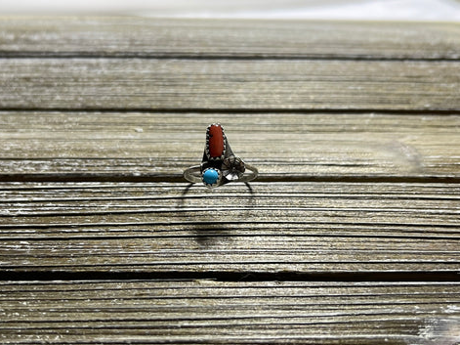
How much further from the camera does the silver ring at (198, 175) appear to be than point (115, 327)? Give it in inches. 1.4
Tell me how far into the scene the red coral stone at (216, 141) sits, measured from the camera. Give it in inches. 8.8
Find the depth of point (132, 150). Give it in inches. 9.8
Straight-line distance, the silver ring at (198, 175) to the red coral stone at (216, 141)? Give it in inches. 0.6
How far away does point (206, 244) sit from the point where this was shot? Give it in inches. 8.5
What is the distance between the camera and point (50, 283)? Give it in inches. 8.2
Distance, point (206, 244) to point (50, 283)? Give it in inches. 1.6
